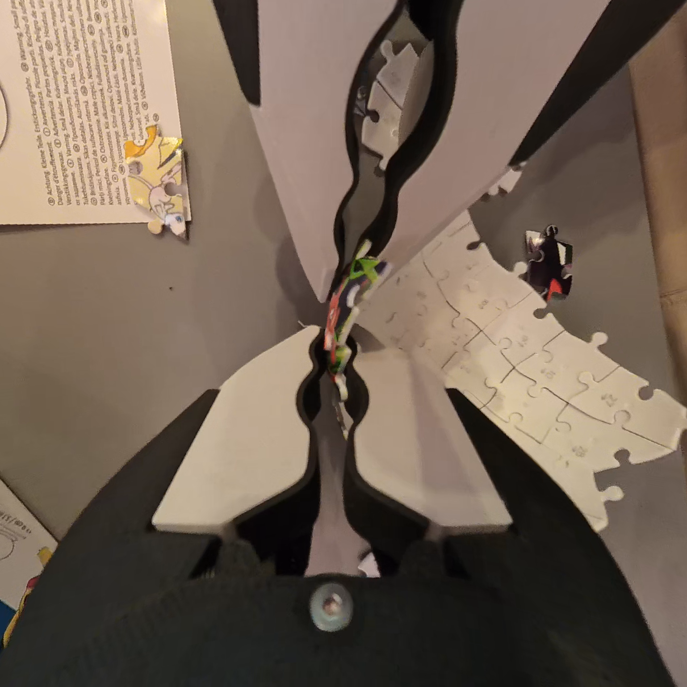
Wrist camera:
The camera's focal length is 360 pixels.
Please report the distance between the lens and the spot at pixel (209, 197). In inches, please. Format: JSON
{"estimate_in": 6.3}
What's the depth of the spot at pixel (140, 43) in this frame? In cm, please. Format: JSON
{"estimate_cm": 14.8}
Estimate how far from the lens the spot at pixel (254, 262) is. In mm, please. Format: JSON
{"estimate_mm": 168}
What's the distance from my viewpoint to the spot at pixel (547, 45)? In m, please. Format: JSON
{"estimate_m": 0.070}
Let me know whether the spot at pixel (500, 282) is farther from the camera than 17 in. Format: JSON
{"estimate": false}
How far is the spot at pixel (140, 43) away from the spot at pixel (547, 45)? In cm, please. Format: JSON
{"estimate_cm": 15.7}
